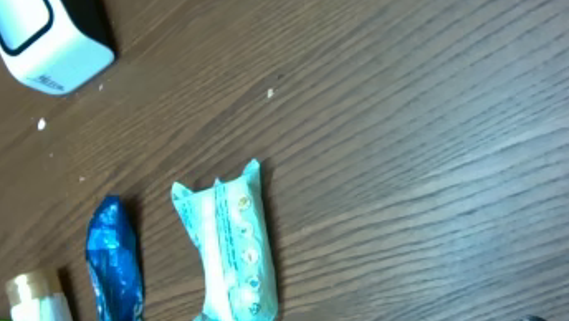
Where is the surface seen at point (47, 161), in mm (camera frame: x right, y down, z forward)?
(-244, 1, 534)

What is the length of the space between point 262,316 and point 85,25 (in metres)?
0.29

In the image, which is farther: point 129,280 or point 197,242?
point 129,280

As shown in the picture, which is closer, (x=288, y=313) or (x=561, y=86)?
(x=561, y=86)

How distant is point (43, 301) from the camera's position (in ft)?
1.54

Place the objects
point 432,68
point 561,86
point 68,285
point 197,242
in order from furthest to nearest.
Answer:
point 68,285 → point 197,242 → point 432,68 → point 561,86

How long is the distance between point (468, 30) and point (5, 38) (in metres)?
0.39

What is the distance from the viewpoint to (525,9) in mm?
336

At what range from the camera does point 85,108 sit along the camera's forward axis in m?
0.51

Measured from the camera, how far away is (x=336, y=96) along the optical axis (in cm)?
39.0

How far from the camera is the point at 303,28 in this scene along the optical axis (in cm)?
40.6

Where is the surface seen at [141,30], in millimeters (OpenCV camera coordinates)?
(-132, -120, 484)

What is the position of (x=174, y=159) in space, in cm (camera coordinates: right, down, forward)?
(-9.5, -0.1, 45.5)

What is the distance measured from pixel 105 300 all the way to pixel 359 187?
22.6 cm

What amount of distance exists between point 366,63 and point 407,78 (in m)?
0.03

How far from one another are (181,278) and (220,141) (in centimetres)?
11.9

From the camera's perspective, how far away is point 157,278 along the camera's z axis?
45.5 cm

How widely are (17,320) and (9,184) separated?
0.16 metres

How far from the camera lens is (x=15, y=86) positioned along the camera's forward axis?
566mm

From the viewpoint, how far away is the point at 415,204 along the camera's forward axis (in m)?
0.36

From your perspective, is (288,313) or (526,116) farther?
(288,313)

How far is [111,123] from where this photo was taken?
0.49 metres

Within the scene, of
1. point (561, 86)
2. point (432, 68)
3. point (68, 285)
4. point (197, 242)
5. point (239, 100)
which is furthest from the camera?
point (68, 285)
